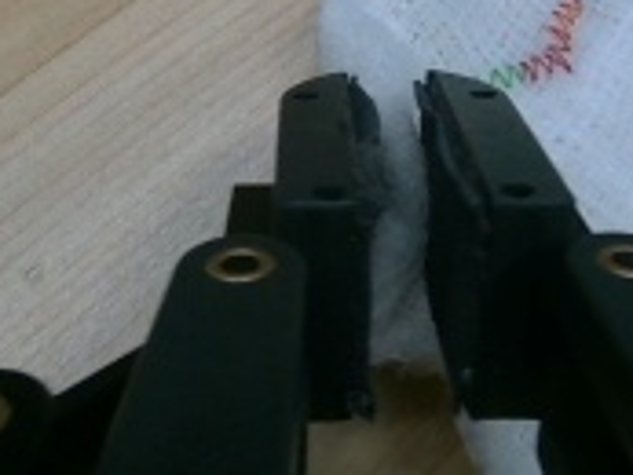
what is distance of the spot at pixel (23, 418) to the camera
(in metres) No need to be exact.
Looks like 0.06 metres.

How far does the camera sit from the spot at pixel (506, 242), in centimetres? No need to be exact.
Somewhere near 8 centimetres.

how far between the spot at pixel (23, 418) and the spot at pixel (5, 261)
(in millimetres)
Roughly 49 millimetres in a straight line.

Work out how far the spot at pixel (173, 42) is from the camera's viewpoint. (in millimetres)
Roughly 122 millimetres.

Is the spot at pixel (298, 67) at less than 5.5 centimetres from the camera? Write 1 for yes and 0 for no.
0

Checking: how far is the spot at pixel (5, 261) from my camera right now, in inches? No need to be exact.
4 inches or so.

